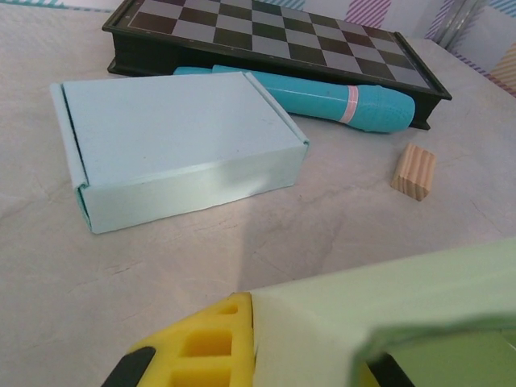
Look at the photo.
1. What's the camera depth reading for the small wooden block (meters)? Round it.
0.27 metres.
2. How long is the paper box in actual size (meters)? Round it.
0.15 metres.
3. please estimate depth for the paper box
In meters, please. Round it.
0.19 metres.
